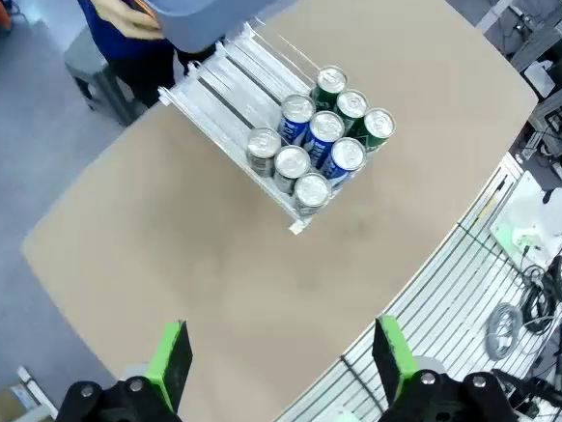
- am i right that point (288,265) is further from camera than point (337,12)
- no
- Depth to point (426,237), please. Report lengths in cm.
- 64.4 centimetres
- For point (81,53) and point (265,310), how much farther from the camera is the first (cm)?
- 55.5 centimetres
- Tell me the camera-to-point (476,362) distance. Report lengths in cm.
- 73.8 centimetres
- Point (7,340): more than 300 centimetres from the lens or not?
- no
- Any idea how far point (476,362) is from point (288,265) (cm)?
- 58.3 centimetres
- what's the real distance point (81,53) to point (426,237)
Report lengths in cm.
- 139.8 centimetres
